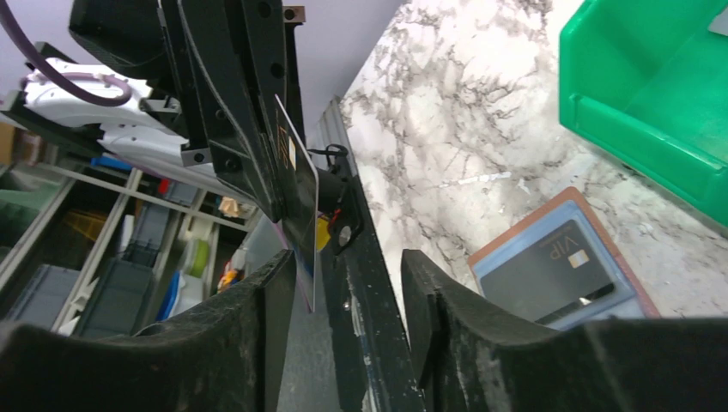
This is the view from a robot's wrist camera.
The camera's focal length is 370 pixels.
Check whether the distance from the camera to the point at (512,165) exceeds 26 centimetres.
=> yes
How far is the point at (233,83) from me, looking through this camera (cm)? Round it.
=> I'd estimate 19 centimetres.
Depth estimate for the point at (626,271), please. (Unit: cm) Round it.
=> The point at (626,271) sits about 22 centimetres away.
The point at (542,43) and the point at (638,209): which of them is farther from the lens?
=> The point at (542,43) is further away.
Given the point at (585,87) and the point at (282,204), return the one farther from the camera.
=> The point at (585,87) is further.
